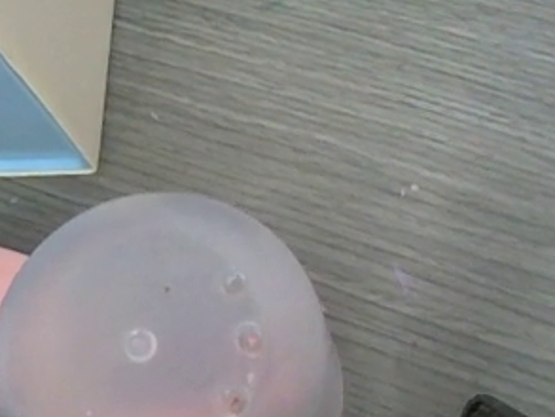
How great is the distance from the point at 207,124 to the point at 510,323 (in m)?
0.095

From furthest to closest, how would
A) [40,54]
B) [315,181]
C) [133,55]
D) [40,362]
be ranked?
[133,55] > [315,181] > [40,54] > [40,362]

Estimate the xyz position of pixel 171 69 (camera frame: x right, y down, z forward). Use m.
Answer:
(-0.030, -0.038, 0.236)

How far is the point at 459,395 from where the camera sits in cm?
19.4

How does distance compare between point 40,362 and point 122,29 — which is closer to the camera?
point 40,362

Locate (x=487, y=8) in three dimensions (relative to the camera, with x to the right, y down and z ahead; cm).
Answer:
(5.6, -5.3, 23.0)

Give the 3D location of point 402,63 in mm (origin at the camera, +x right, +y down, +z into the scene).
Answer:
(33, -38, 227)

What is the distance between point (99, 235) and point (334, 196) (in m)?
0.109

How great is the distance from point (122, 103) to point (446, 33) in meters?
0.090

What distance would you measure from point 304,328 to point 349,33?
139 mm

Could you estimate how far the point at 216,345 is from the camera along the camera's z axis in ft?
0.351

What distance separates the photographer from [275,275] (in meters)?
0.111

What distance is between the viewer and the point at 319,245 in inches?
8.35

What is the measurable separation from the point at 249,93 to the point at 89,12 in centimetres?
4.7

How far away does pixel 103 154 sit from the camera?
22.9cm

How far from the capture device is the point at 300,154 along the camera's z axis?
0.727ft

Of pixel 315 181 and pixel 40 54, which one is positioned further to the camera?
pixel 315 181

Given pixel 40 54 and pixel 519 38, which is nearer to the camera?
pixel 40 54

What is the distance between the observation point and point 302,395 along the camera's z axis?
10.9 cm

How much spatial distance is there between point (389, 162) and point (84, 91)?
0.081 meters

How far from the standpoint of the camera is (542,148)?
21.4cm

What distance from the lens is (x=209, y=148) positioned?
0.226 meters

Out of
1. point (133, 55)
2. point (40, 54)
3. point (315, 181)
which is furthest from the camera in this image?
point (133, 55)
